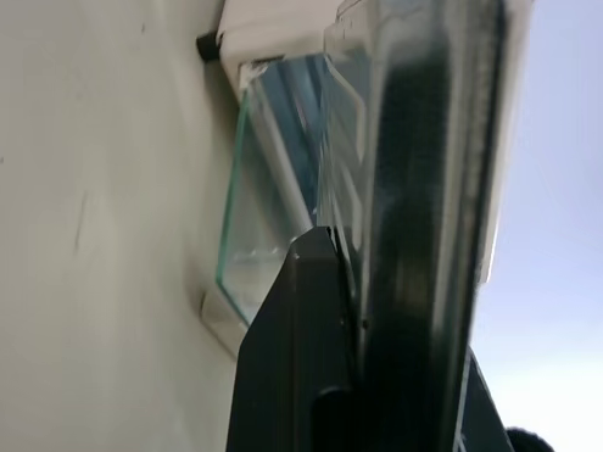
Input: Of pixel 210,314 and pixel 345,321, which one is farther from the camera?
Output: pixel 210,314
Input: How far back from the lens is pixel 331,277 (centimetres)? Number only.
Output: 7.0
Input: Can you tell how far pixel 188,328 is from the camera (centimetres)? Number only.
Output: 23.3
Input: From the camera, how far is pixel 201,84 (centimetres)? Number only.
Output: 28.3
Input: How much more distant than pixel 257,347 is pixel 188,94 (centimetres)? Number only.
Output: 20.1
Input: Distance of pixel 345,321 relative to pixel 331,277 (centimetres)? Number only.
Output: 0.8
